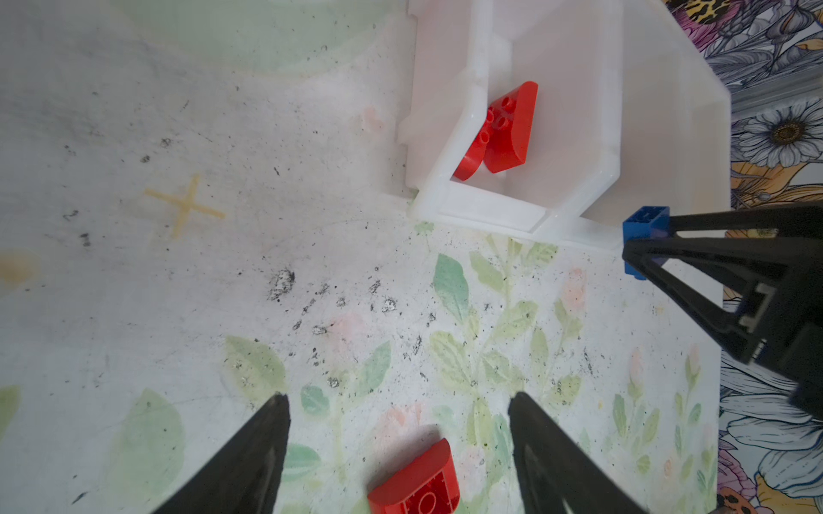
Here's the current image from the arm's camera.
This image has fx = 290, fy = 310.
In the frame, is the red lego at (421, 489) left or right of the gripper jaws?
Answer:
Right.
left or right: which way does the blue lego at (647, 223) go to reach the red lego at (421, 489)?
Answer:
Left.
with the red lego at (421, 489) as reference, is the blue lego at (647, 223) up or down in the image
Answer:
Up.
